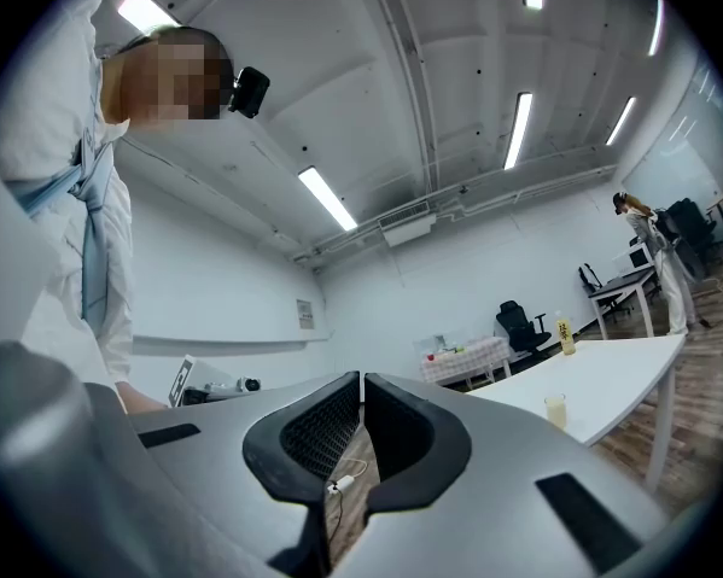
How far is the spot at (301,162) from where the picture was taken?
190.4 centimetres or so.
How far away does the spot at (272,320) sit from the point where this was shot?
Its depth is about 240.5 centimetres.
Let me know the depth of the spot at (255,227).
I'd say 233.8 centimetres.
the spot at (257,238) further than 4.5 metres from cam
no
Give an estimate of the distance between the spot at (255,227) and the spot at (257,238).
Somewhere around 25.1 centimetres.
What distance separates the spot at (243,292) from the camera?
I'd estimate 209.1 centimetres.
